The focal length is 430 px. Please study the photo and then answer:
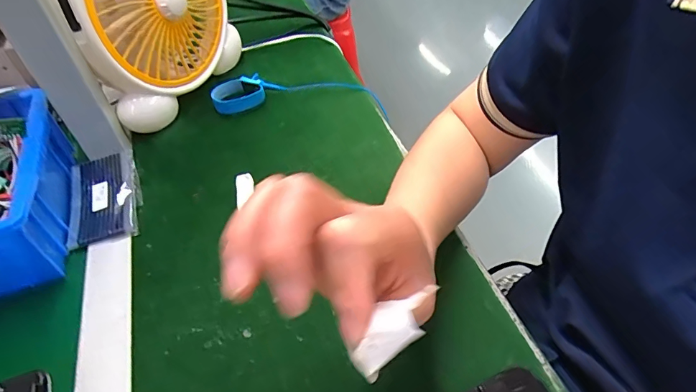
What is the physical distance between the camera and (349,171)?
44.8cm

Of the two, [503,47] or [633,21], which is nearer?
[633,21]

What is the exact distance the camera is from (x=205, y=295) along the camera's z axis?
36.9cm

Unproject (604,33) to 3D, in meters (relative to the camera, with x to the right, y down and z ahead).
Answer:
(0.153, -0.097, 0.256)

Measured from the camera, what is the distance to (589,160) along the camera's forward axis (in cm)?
29.2

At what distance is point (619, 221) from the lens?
27.3 cm

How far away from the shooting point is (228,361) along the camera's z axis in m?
0.329

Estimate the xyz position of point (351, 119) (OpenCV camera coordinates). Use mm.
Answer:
(4, -93, 525)

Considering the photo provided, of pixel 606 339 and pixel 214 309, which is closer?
pixel 606 339

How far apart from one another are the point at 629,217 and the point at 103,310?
16.04 inches

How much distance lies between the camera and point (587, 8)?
261mm

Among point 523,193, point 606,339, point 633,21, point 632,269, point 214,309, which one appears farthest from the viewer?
point 523,193

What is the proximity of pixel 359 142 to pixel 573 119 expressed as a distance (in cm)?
23.9

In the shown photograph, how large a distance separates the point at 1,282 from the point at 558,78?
0.478 meters

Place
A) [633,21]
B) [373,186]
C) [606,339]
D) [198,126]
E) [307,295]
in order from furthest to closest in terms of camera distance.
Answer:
[198,126] > [373,186] > [606,339] > [633,21] > [307,295]

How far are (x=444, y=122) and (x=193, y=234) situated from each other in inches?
10.73

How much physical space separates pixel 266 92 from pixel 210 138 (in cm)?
10.3

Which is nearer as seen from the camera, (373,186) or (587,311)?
(587,311)

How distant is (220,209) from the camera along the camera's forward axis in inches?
17.71

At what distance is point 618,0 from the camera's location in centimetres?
24.3

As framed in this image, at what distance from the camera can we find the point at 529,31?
1.068 feet

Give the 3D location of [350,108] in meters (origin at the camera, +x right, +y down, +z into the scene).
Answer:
(0.003, -0.110, 0.545)

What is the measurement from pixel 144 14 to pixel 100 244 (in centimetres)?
25.3
